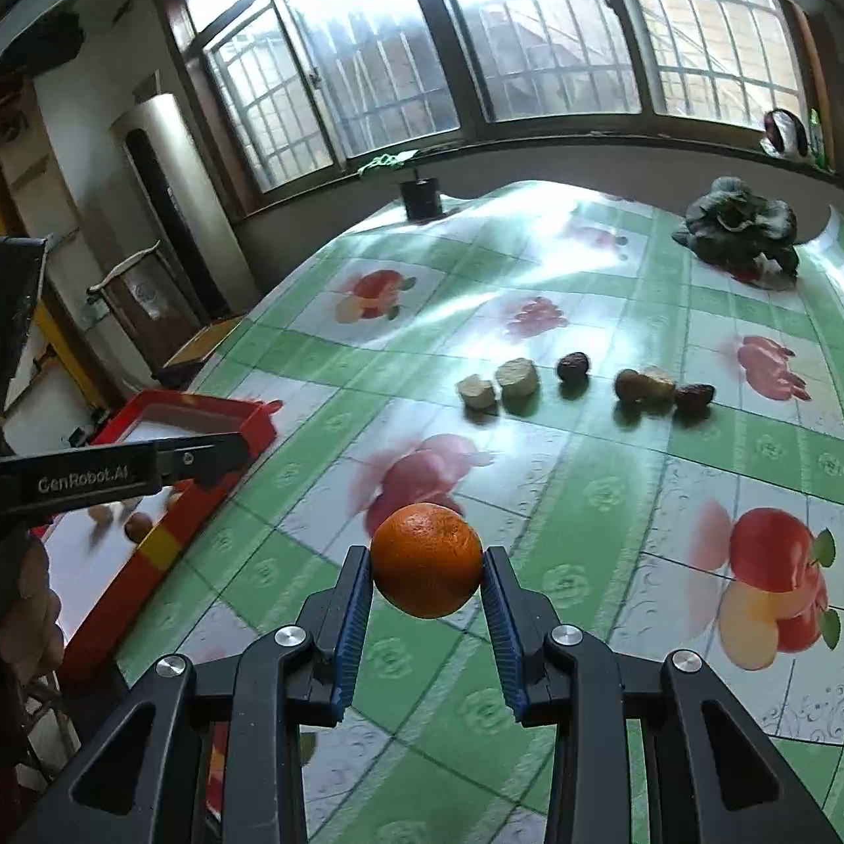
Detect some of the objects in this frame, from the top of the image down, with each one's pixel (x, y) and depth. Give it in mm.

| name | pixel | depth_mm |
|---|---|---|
| black plant pot | [422, 199] | 503 |
| brown round nut | [574, 367] | 259 |
| beige nut piece | [517, 377] | 264 |
| brown round nut | [630, 386] | 230 |
| beige nut piece | [478, 394] | 267 |
| brown round nut | [690, 400] | 214 |
| brown round nut | [137, 527] | 252 |
| red tray | [94, 636] | 188 |

